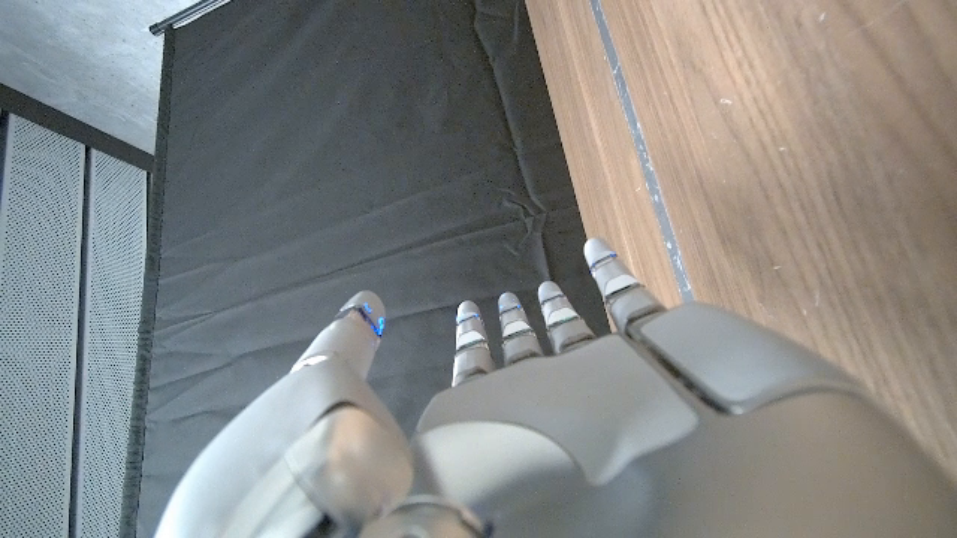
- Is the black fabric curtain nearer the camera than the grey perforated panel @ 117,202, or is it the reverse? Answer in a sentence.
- Weighing the black fabric curtain against the grey perforated panel @ 117,202 for camera distance, the nearer is the black fabric curtain.
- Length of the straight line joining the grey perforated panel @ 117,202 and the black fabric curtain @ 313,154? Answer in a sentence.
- The distance from the grey perforated panel @ 117,202 to the black fabric curtain @ 313,154 is 1127 millimeters.
